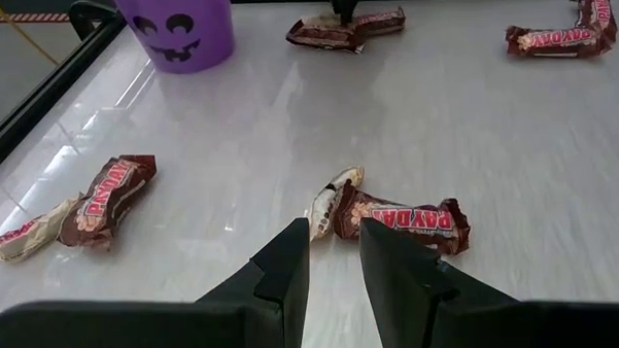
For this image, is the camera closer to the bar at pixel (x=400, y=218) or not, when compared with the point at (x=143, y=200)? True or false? True.
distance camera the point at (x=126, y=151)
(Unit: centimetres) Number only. 33.2
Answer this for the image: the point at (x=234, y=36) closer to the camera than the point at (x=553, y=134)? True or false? False.
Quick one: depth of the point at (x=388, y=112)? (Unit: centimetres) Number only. 34.6
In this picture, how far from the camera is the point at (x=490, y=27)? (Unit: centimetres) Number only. 44.0
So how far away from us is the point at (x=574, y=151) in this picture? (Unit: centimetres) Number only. 29.6
